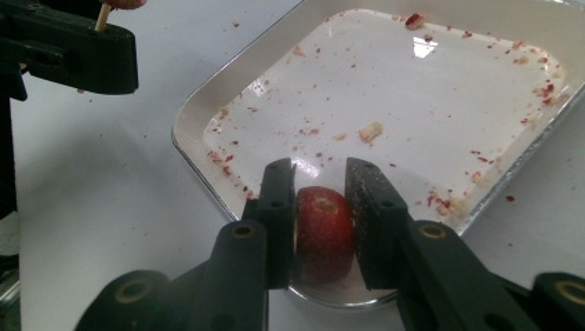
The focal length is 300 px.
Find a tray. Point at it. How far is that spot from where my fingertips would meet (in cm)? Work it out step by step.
Where the fingertips would meet: pixel (315, 188), depth ≈ 11.2 cm
Tray: pixel (465, 83), depth ≈ 12.9 cm
Ahead = object depth - fingertip depth = 12.9 - 11.2 = 1.7 cm
Right of the fingertips ≈ 6.6 cm
Down from the fingertips ≈ -4.4 cm
Straight-line distance = sqrt(ahead^2 + right^2 + down^2) = sqrt(1.7^2 + 6.6^2 + (-4.4)^2) = 8.1 cm
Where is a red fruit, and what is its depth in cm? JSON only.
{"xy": [326, 237], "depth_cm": 7.8}
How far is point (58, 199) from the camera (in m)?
0.197
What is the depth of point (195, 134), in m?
0.171
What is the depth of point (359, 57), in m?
0.163
